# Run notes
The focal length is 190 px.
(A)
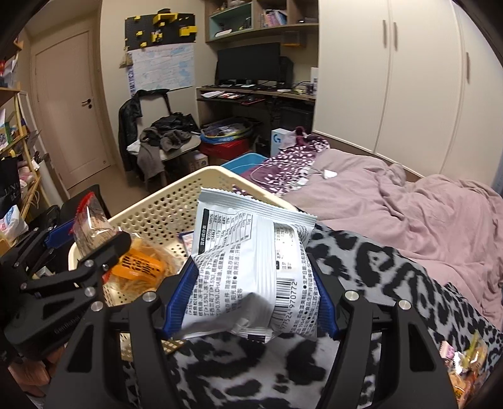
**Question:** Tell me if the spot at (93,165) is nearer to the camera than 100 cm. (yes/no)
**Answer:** No

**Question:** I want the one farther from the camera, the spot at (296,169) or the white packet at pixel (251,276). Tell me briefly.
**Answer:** I think the spot at (296,169).

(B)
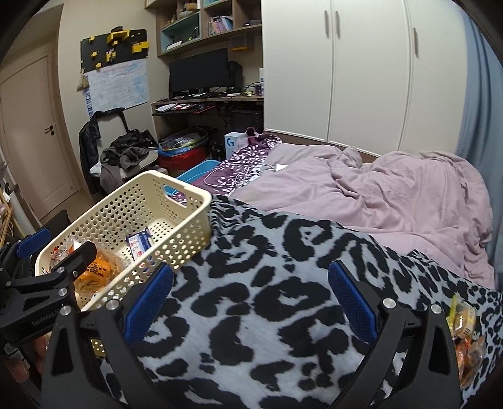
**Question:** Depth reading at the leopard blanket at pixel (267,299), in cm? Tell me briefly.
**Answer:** It's roughly 18 cm from the lens.

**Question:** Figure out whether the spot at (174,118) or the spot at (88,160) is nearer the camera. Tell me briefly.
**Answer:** It's the spot at (88,160).

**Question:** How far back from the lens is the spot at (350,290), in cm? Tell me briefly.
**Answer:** It's 8 cm away.

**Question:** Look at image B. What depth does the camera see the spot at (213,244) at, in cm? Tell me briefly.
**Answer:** Approximately 23 cm.

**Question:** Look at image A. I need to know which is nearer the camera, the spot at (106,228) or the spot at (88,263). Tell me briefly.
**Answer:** The spot at (88,263) is the nearer one.

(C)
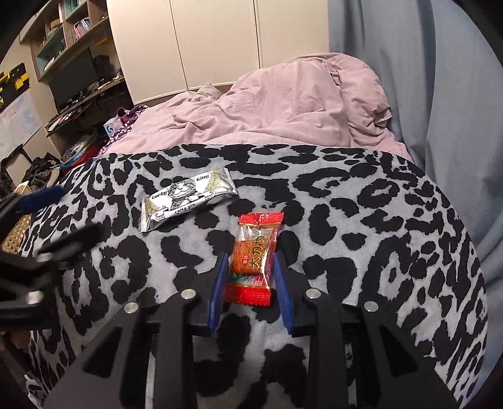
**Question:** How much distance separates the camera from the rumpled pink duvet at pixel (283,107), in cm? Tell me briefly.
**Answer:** It's about 56 cm away.

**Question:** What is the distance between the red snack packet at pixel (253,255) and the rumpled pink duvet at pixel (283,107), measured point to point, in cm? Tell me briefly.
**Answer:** Straight line: 56 cm.

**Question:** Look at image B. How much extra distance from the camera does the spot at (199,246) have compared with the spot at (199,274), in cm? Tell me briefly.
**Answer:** 4 cm more distance.

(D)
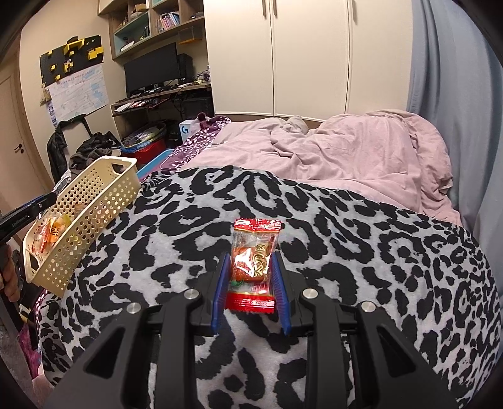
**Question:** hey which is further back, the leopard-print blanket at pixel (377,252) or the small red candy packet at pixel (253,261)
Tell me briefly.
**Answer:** It's the leopard-print blanket.

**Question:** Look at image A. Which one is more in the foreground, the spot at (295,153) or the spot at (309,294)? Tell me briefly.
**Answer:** Looks like the spot at (309,294).

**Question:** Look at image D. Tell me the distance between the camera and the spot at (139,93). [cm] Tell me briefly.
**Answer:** Approximately 157 cm.

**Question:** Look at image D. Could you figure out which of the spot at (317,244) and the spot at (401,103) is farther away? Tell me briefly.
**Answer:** The spot at (401,103).

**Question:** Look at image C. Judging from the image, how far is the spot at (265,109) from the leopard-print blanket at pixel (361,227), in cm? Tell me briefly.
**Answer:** They're about 57 cm apart.

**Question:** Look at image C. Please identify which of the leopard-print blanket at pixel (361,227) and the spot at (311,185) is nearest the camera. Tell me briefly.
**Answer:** That's the leopard-print blanket at pixel (361,227).

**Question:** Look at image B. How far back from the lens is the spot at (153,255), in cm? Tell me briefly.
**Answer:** It's roughly 18 cm from the lens.

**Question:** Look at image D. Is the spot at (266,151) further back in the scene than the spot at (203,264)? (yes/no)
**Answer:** Yes

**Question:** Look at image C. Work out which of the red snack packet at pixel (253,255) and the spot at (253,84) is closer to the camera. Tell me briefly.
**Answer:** The red snack packet at pixel (253,255) sits closer.

